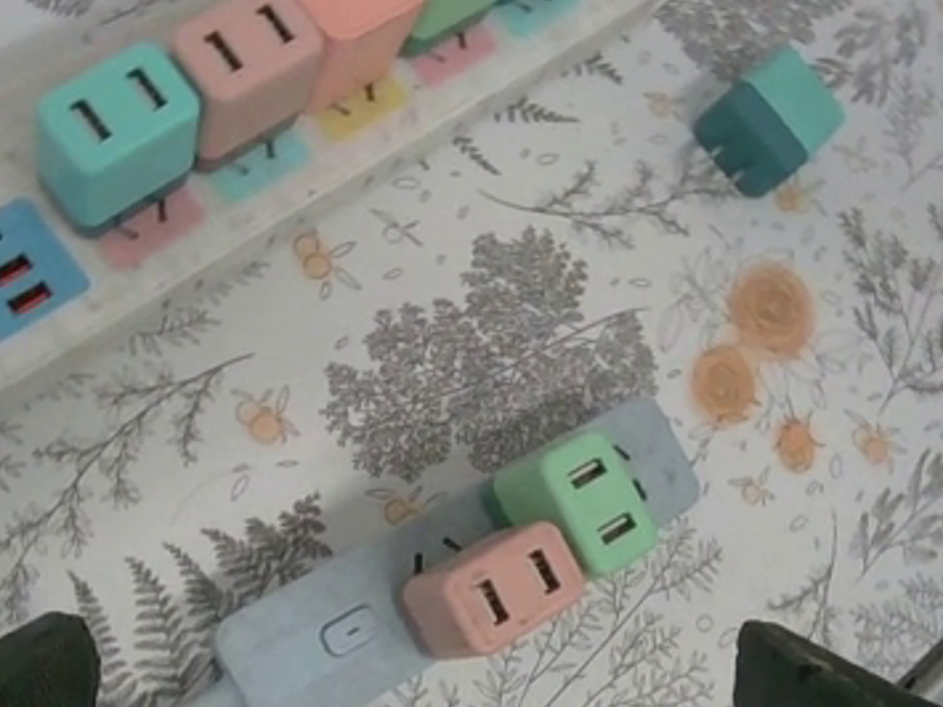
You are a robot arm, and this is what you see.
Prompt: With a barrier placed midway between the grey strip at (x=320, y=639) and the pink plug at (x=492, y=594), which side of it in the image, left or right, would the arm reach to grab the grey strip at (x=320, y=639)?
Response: left

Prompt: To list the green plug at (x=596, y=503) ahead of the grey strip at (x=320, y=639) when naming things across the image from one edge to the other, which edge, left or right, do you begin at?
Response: right

